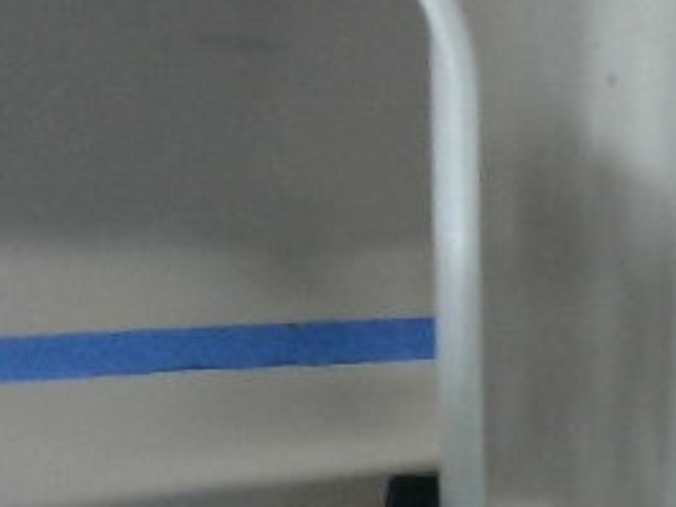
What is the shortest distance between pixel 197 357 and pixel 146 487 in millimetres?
30

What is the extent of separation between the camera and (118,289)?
0.206 meters

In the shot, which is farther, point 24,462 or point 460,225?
point 24,462

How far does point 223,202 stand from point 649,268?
0.080 metres

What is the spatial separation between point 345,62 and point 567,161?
0.173ft

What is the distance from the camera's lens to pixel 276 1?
0.603 feet

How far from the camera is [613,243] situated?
14.6 cm

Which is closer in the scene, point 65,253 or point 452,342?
point 452,342

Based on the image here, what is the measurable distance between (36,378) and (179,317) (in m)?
0.028

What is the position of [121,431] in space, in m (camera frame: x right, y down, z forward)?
(-0.039, 0.032, 0.219)

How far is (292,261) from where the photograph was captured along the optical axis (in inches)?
8.03

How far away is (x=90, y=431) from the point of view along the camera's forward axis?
0.219 metres

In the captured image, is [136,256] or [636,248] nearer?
[636,248]

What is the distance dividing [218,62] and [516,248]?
2.50 inches

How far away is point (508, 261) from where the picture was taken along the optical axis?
15.0 cm

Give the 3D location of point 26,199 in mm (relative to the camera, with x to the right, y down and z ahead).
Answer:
(-50, -9, 198)

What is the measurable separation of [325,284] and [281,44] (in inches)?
1.70

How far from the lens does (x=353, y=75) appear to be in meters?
0.189

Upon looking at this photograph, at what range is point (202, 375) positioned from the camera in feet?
0.703

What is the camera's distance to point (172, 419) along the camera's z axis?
0.715ft

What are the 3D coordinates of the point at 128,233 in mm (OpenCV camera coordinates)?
(-34, -3, 201)
